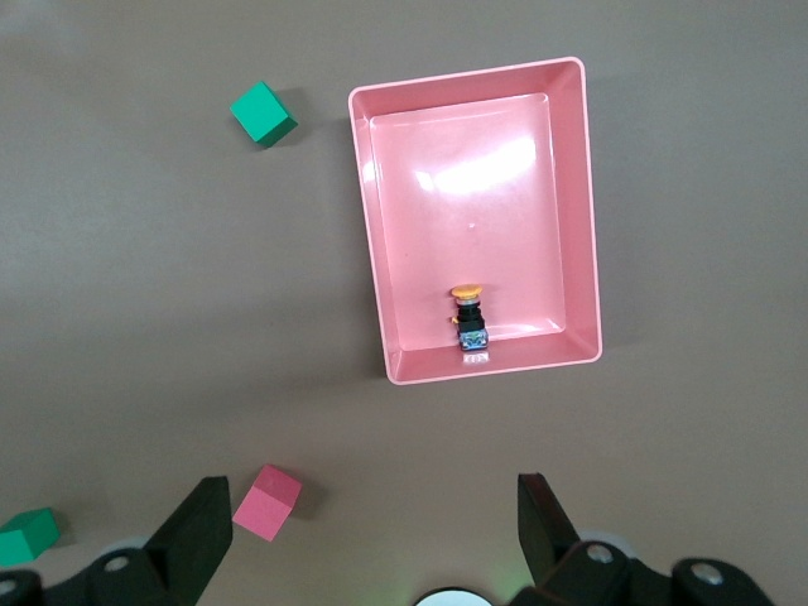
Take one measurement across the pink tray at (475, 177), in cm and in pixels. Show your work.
Actual size ≈ 33.3 cm
Edge pixels: (464, 73), (506, 370)
Size in the image = √((506 − 464)² + (370 − 73)²) = 300 px
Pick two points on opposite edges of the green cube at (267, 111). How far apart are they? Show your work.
Actual size ≈ 5.2 cm
Edge pixels: (245, 130), (280, 101)
Size in the image = √((280 − 245)² + (130 − 101)²) = 45 px
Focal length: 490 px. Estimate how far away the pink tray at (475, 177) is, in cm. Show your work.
Distance from the camera = focal length × actual size ÷ size in the image = 490 × 33.3 ÷ 300 = 54.4 cm
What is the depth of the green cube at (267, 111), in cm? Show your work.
Distance from the camera = focal length × actual size ÷ size in the image = 490 × 5.2 ÷ 45 = 56.6 cm
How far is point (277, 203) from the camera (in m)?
0.618
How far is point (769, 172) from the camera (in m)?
0.589
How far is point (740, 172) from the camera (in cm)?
59.0
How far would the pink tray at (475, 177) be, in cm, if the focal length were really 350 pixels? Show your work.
Distance from the camera = focal length × actual size ÷ size in the image = 350 × 33.3 ÷ 300 = 38.8 cm
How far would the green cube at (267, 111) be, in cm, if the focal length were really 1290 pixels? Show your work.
Distance from the camera = focal length × actual size ÷ size in the image = 1290 × 5.2 ÷ 45 = 149.1 cm
